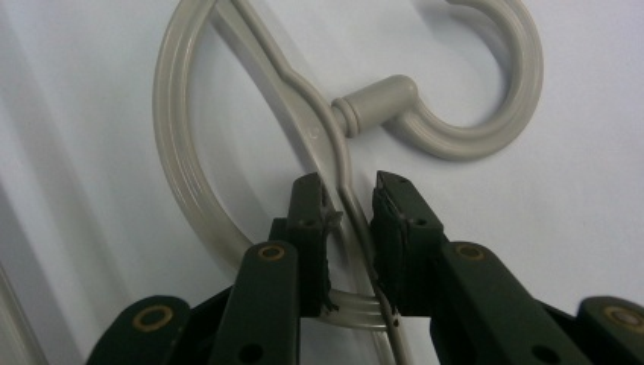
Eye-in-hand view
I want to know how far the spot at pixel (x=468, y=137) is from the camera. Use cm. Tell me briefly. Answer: Roughly 11.7 cm.
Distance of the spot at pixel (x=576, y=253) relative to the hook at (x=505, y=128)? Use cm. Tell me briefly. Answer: I'd say 5.4 cm.
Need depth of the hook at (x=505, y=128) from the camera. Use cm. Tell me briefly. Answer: 12.2 cm from the camera.
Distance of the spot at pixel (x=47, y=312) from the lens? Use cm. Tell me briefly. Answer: The spot at pixel (x=47, y=312) sits about 10.1 cm away.
